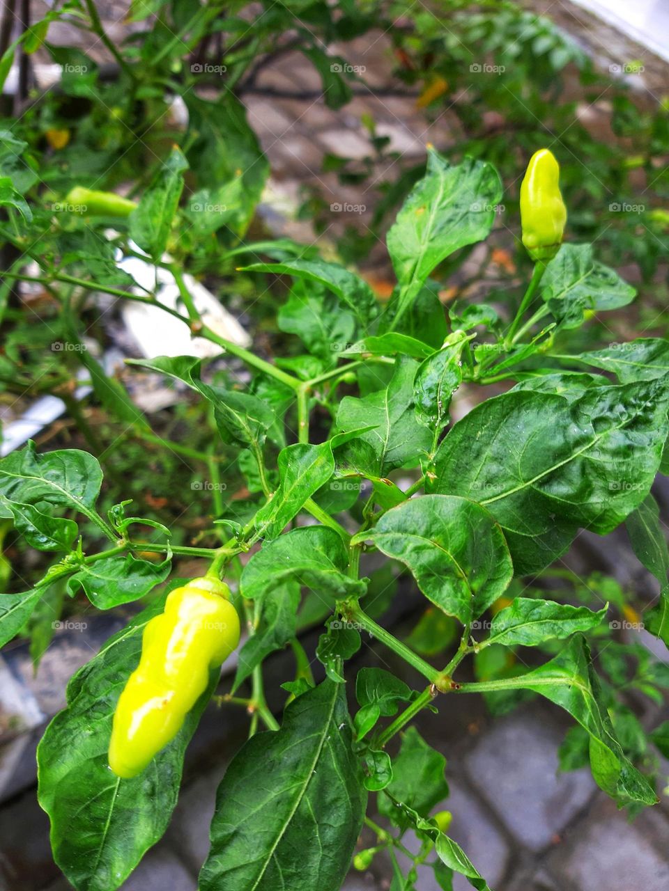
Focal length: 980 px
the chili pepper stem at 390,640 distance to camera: 11 in
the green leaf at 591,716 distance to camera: 10 in
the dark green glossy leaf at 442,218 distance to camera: 14 in
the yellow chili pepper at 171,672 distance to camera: 10 in
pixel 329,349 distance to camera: 14 in
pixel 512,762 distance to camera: 20 in
